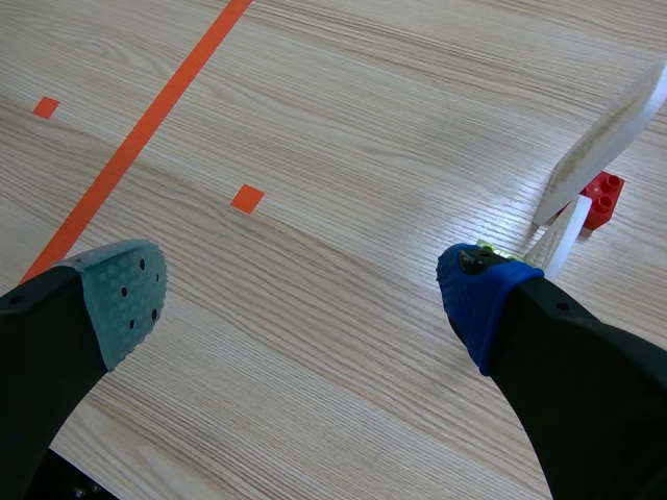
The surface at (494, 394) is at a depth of 10 in.
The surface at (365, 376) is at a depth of 10 in.
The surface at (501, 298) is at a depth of 4 in.
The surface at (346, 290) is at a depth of 11 in.
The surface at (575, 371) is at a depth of 3 in.
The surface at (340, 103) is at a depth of 13 in.
